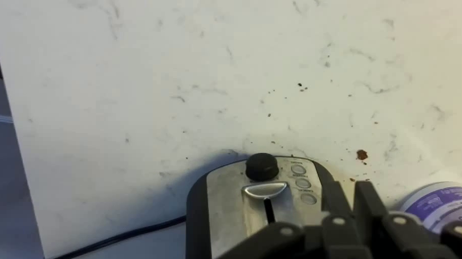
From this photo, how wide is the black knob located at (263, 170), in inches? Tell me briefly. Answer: The black knob located at (263, 170) is roughly 1.1 in across.
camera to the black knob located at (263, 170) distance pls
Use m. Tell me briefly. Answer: The z-distance from the camera to the black knob located at (263, 170) is 0.315 m.
